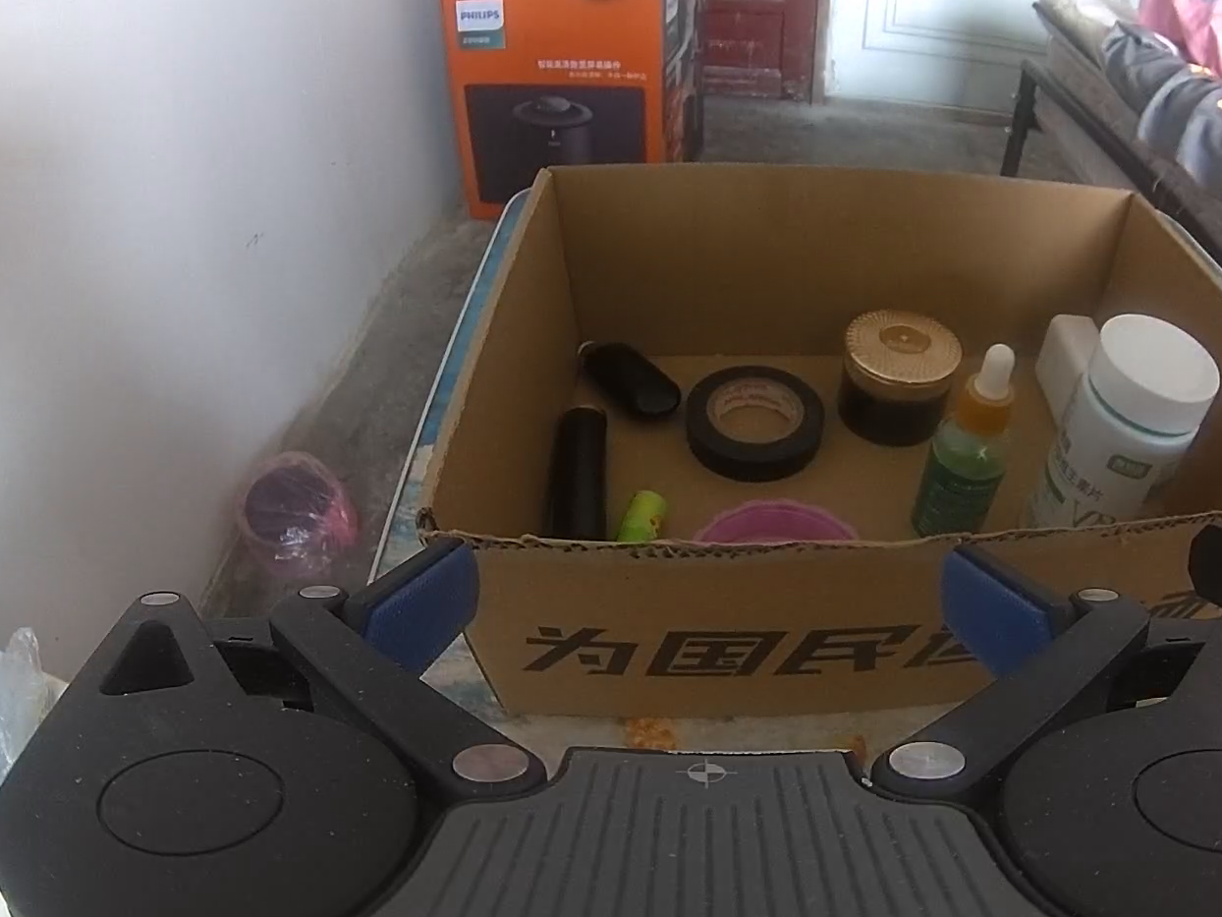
If we moved the white bottle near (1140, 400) instead of the camera, which way sideways would it need to go to be horizontally centred in the photo?
left
If the gripper fingers can only open to 2.6 cm, is the black tape roll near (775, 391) too wide to fit between them? (Y/N)
Y.
Direction check: does moving the gold-lidded jar to the white bottle mean going left or right in the image?
right
With the black tape roll as the reference, is the white bottle to its left or right in the image?
right
